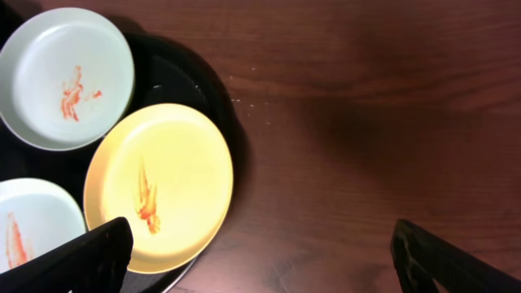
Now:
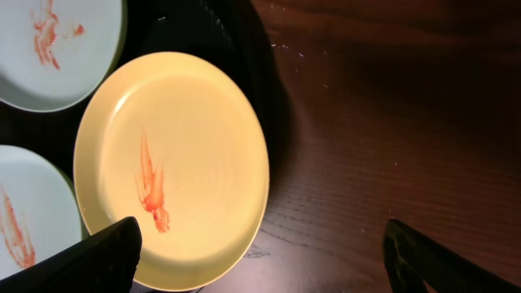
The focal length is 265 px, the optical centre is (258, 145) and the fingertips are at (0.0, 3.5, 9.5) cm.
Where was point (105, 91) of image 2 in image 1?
[115, 132]
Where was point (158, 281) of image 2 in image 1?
[149, 268]
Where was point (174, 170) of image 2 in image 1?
[165, 186]
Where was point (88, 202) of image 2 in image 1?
[93, 216]
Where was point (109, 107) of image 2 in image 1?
[117, 143]
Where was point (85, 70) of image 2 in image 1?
[99, 120]
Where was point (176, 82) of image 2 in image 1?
[169, 124]
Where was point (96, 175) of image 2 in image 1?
[101, 195]
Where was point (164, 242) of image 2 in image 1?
[155, 241]
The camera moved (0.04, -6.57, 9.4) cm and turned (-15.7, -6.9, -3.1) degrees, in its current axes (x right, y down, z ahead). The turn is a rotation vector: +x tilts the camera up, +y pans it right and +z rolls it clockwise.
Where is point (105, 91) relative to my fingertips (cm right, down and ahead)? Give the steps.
Match in image 1: (115, 132)
Lens distortion: small
With the camera's turn undone = (115, 132) rotated by (15.7, 6.9, 3.1) degrees = (150, 52)
Parallax in x = 150 - 105 = 45 px
Pixels from centre = 150 - 258 = -108 px
Depth = (focal length · move right - pixels from centre · move ahead) / parallax = (265 · 0.04 - (-108) · 9.4) / 45 = (10.6 - (-1015.2)) / 45 = 1025.8 / 45 = 22.8 cm
Right of the camera = (x - centre x) · depth / focal length = (105 - 258) · 22.8 / 265 = -13.2 cm
Down from the camera = (y - centre y) · depth / focal length = (91 - 145) · 22.8 / 265 = -4.6 cm
Offset = (right, down, depth) - fingertips = (-13.2, -4.6, 22.8) - (0.0, 3.5, 9.5) = (-13.2, -8.1, 13.3) cm
Between the fingers? no
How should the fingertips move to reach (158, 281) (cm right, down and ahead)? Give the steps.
Match in image 1: (149, 268)
Lens distortion: small
With the camera's turn undone = (149, 268) rotated by (15.7, 6.9, 3.1) degrees = (188, 180)
Parallax in y = 180 - 281 = -101 px
Pixels from centre = 180 - 145 = 35 px
Depth = (focal length · move down - pixels from centre · move ahead) / parallax = (265 · (-6.57) - 35 · 9.4) / (-101) = (-1741.05 - 329) / (-101) = -2070.05 / (-101) = 20.5 cm
Right of the camera = (x - centre x) · depth / focal length = (158 - 258) · 20.5 / 265 = -7.7 cm
Down from the camera = (y - centre y) · depth / focal length = (281 - 145) · 20.5 / 265 = 10.5 cm
Offset = (right, down, depth) - fingertips = (-7.7, 10.5, 20.5) - (0.0, 3.5, 9.5) = (-7.7, 7.0, 11.0) cm
Between the fingers? no
